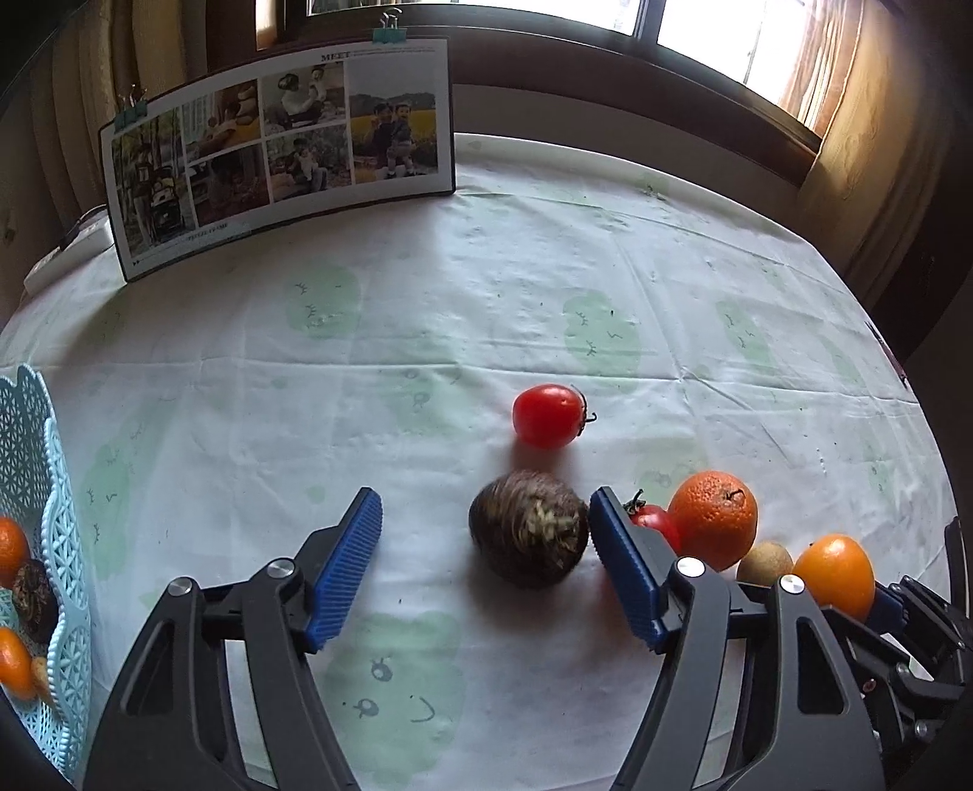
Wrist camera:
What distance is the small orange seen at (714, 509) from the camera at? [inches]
4.2 in.

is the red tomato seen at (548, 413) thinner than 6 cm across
Yes.

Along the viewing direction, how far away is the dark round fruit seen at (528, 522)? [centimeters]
10.6 cm.

